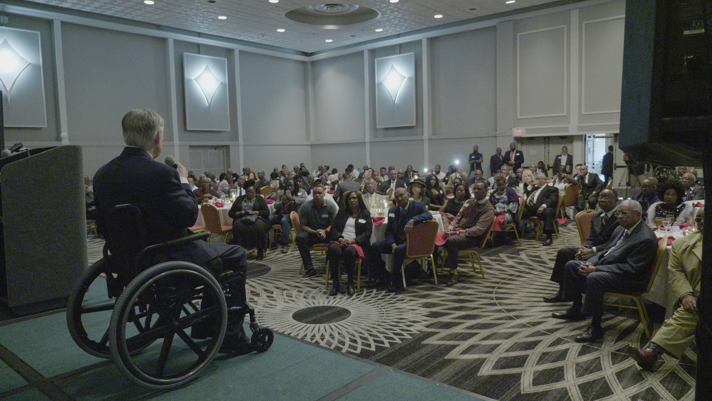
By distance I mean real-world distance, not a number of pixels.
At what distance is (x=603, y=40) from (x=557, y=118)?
93.9 inches

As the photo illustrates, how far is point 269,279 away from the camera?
6160 millimetres

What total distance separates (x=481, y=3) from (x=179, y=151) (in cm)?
1053

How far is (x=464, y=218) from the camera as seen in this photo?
639cm

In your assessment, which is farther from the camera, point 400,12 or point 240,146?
point 240,146

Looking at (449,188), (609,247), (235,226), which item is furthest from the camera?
(449,188)

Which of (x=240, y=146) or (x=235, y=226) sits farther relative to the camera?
(x=240, y=146)

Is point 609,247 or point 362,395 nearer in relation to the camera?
point 362,395

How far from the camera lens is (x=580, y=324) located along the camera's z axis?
4160mm

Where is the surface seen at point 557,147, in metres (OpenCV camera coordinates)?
(6.14, -1.62, 14.79)

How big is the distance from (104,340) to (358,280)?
10.0 feet

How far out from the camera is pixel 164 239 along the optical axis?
2.56 metres

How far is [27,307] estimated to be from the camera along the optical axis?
4062 mm

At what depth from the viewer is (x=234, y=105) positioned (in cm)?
1759

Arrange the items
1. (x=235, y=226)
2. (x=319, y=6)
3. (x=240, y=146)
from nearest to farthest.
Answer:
(x=235, y=226) → (x=319, y=6) → (x=240, y=146)

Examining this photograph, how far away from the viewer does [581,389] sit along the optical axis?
2.97 meters

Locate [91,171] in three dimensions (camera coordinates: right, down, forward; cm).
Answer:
(-787, -86, 1444)

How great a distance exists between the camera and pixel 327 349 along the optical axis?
3.37 meters

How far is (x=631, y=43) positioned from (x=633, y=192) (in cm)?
818

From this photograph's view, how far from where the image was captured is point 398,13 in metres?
14.7

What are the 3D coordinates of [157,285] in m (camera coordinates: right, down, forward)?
(-1.02, 0.44, 2.49)

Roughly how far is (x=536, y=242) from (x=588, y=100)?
25.2ft

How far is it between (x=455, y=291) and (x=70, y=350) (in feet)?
12.1
